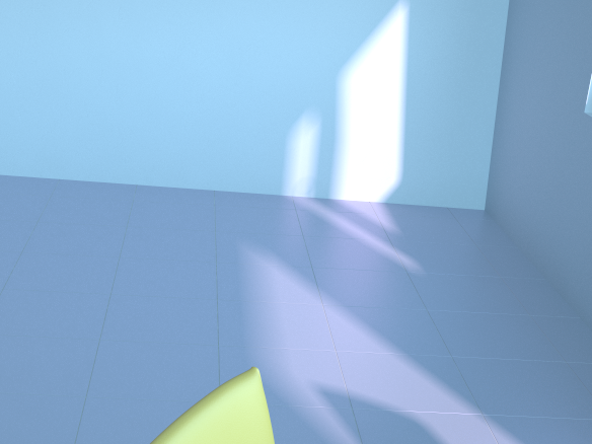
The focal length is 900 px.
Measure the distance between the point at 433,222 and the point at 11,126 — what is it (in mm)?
2101

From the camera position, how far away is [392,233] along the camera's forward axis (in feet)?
13.5

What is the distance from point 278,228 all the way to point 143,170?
0.83 meters

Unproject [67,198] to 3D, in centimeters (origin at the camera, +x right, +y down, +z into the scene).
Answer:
(-108, -11, 417)

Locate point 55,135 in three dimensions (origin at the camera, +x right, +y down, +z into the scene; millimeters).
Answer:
(-1187, -427, 4352)

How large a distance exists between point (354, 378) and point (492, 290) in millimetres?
994

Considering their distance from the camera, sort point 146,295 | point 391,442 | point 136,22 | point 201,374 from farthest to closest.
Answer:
1. point 136,22
2. point 146,295
3. point 201,374
4. point 391,442

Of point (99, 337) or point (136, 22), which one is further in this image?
point (136, 22)

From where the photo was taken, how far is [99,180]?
4443 millimetres

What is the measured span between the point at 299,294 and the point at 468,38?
5.67 ft

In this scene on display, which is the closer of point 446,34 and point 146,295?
point 146,295

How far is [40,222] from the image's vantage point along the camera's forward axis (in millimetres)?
3846

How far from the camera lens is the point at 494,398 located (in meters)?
2.81

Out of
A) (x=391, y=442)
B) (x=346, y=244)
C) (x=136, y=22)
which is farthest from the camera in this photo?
(x=136, y=22)

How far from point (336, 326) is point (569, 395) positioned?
783mm

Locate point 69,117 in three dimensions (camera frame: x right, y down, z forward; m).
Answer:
(-1.11, -0.51, 4.33)

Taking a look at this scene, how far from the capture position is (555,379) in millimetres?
2969

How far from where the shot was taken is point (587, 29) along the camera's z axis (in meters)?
3.49

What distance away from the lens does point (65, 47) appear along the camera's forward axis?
4.21 metres

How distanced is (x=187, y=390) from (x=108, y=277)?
86 cm

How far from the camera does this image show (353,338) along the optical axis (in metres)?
3.10

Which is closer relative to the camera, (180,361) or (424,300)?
(180,361)

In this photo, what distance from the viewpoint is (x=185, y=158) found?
4.42 meters
